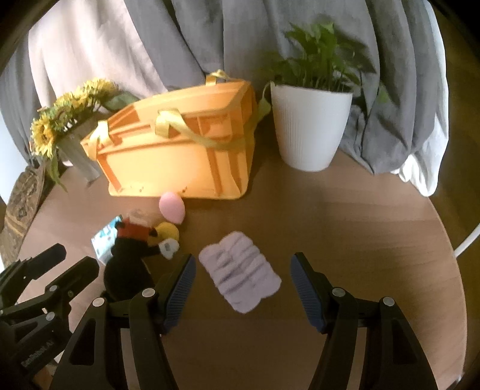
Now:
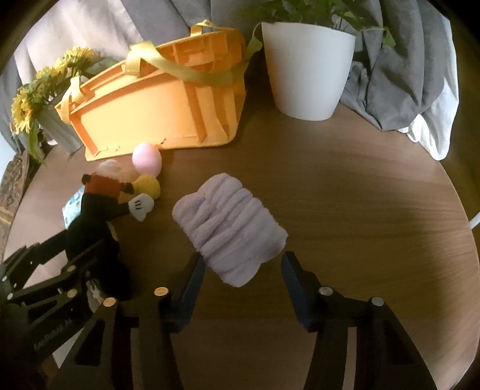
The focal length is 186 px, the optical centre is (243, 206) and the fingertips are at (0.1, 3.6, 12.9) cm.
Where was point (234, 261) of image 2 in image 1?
[243, 296]
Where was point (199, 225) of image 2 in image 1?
[219, 269]
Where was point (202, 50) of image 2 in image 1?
[221, 121]
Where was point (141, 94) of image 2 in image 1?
[167, 150]
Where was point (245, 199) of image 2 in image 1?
[254, 254]
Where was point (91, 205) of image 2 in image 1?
[126, 246]
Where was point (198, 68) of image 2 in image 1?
[218, 139]
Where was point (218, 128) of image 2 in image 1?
[232, 184]
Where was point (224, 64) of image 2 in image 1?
[239, 130]
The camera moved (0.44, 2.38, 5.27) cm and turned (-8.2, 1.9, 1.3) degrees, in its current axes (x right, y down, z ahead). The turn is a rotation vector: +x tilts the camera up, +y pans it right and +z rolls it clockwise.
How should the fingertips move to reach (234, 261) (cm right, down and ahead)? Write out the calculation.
In image 1: (243, 296)
Lens distortion: small
With the camera's turn undone = (243, 296) rotated by (8.2, -1.9, -1.3) degrees = (239, 265)
Parallax in x = 239 - 234 = 5 px, too small to triangulate
Estimated depth: about 11.1 cm
Right of the camera = (x - centre x) * depth / focal length = (234 - 243) * 11.1 / 186 = -0.5 cm
Down from the camera = (y - centre y) * depth / focal length = (261 - 206) * 11.1 / 186 = 3.3 cm
Offset = (right, down, depth) - fingertips = (-0.5, 3.3, 11.1) - (0.1, 3.6, 12.9) = (-0.6, -0.3, -1.8) cm
Would closing now pinch that exact spot? yes
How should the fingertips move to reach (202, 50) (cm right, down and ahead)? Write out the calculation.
In image 1: (221, 121)
Lens distortion: too large to triangulate
Estimated depth: about 11.8 cm
Right of the camera: about -3.6 cm
Down from the camera: about -13.9 cm
Offset = (right, down, depth) - fingertips = (-3.6, -13.9, 11.8) - (0.1, 3.6, 12.9) = (-3.7, -17.5, -1.1) cm
Would closing now pinch that exact spot? no
